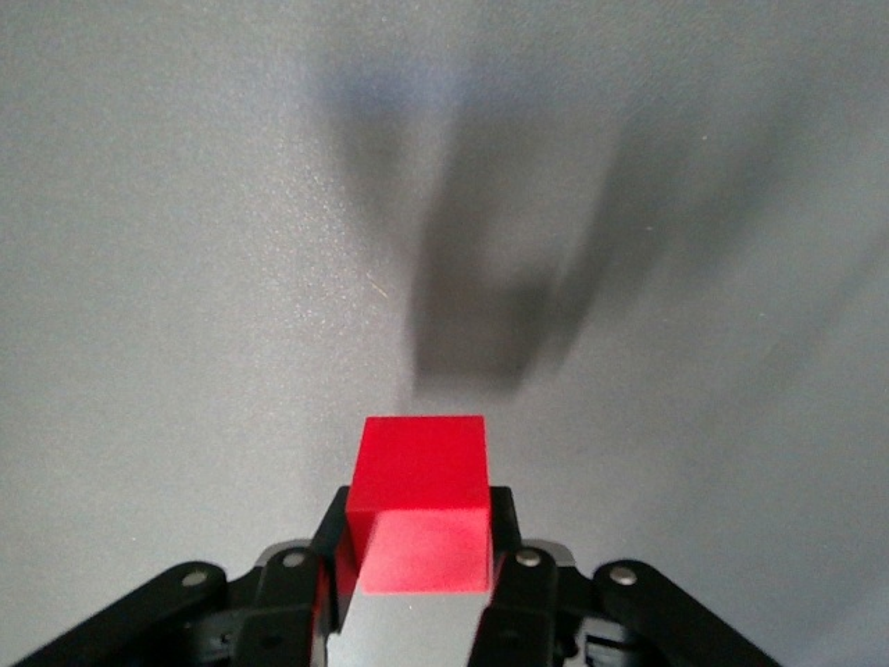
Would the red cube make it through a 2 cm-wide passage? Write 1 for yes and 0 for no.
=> 0
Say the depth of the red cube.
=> About 12.4 cm
